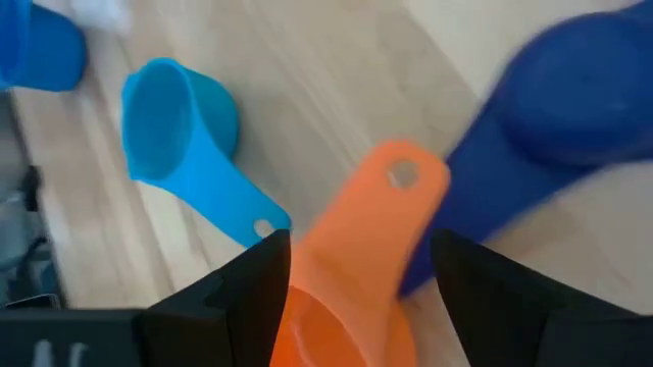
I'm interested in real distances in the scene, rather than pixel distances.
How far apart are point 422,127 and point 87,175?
32.5 centimetres

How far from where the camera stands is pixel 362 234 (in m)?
0.11

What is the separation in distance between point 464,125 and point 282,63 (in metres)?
0.11

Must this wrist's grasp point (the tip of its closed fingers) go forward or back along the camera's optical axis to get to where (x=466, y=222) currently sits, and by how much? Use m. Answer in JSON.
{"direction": "forward", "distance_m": 0.021}

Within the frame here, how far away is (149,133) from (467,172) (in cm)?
19.1

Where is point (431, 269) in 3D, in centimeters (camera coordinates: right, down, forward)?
(4.3, 3.5, 13.8)

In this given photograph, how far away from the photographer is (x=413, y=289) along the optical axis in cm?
14.2

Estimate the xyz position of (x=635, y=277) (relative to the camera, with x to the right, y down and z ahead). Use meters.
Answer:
(0.100, 0.030, 0.107)

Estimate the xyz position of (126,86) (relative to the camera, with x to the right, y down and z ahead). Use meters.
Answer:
(-0.125, -0.062, 0.202)

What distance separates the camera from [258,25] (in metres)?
0.20

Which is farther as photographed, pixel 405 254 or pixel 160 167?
pixel 160 167

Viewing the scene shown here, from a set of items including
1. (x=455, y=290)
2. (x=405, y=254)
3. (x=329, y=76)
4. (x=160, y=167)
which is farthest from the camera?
(x=160, y=167)

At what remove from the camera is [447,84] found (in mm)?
138

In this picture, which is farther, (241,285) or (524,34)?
(524,34)

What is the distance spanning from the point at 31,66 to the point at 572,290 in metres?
0.39

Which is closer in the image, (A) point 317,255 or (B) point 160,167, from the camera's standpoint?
(A) point 317,255

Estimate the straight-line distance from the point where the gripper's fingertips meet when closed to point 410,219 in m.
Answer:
0.02

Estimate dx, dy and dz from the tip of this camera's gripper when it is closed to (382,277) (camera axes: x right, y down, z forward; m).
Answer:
(0.007, 0.012, 0.000)

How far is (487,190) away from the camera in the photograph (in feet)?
0.41

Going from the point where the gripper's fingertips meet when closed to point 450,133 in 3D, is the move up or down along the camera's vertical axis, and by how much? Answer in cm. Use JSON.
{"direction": "up", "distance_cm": 4.1}

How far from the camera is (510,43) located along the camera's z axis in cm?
12.6

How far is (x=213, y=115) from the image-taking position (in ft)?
0.58

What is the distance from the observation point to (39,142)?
383 millimetres

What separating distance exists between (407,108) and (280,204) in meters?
0.09

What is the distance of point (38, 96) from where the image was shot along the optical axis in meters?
0.38

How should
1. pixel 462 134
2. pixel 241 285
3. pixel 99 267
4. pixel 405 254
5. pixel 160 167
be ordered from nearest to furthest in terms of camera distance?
1. pixel 241 285
2. pixel 405 254
3. pixel 462 134
4. pixel 160 167
5. pixel 99 267

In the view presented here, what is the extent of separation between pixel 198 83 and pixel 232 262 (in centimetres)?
13.4
